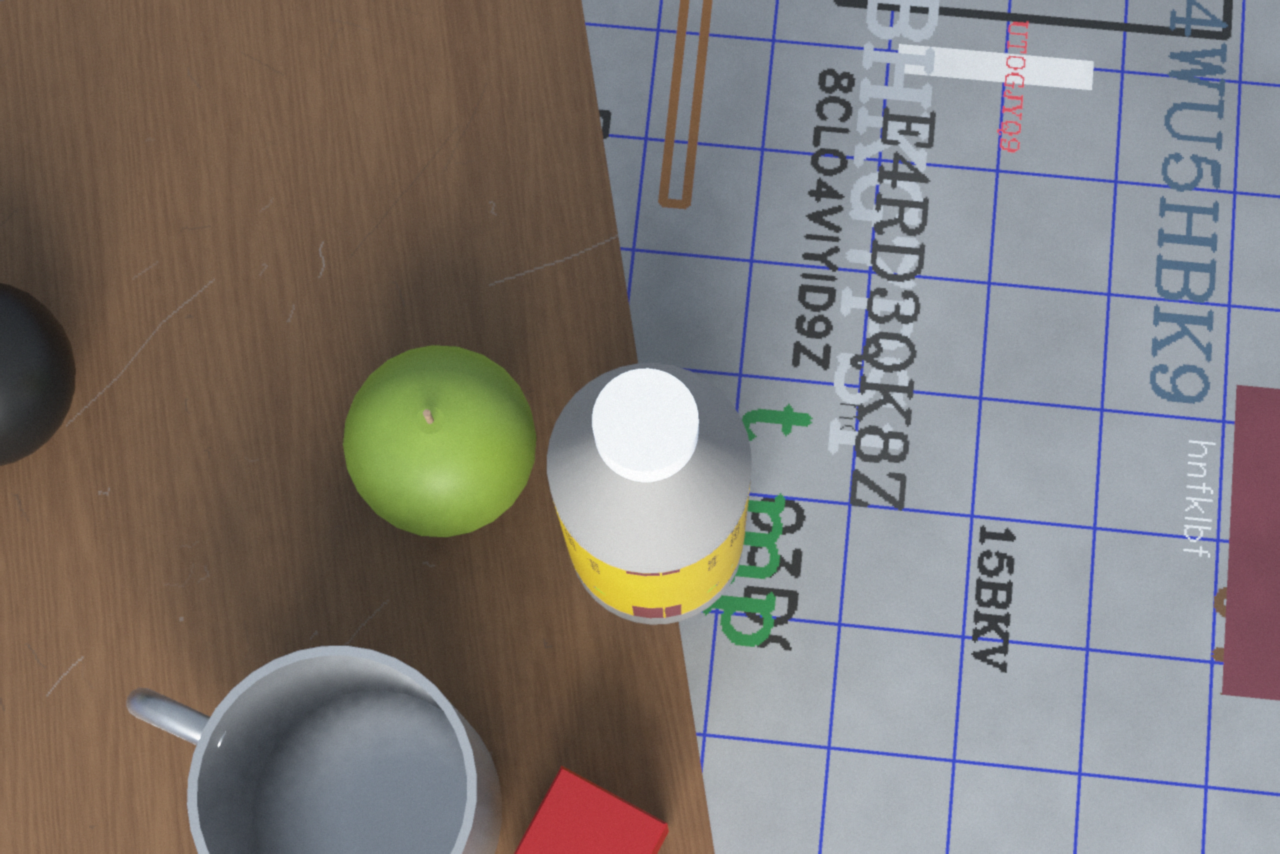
1. Need depth of the bottle seen at 651,490 from the camera.
66.2 cm
2. Work out how far the bottle seen at 651,490 is from the mug seen at 333,761.
20.0 cm
3. How far from the spot at 748,415 is the spot at 221,477?
19.2 cm
